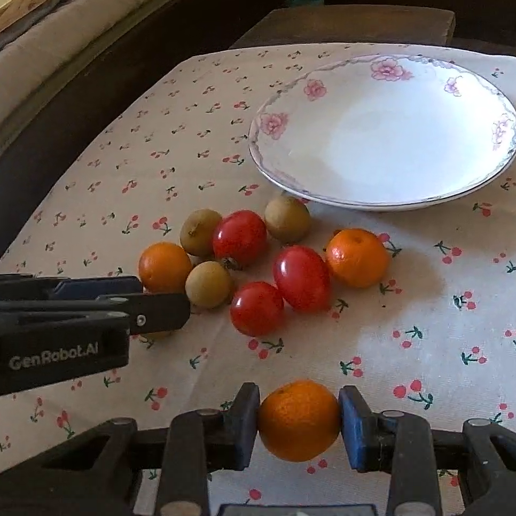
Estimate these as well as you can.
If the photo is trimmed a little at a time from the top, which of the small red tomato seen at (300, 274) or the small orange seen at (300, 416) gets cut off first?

the small red tomato

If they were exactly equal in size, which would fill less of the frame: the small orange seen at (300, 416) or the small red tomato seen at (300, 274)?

the small red tomato

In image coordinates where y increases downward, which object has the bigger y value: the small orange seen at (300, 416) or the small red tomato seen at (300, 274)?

the small orange

